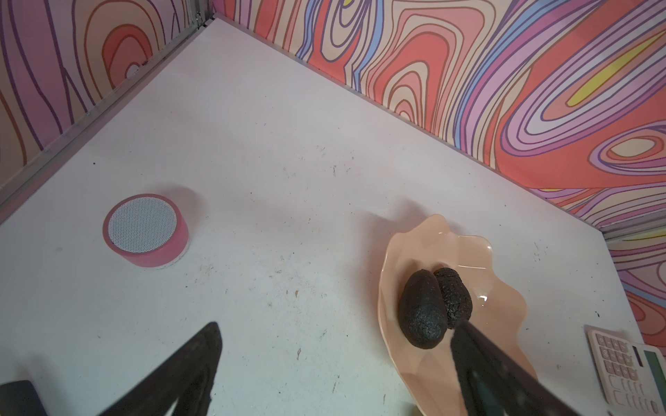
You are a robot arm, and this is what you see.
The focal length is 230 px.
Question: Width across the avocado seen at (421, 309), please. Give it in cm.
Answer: 6.1 centimetres

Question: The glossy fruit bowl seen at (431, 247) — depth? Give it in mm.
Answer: 382 millimetres

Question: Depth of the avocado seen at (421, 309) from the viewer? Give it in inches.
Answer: 11.7 inches

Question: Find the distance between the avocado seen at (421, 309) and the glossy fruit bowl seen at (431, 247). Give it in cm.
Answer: 11.3 centimetres

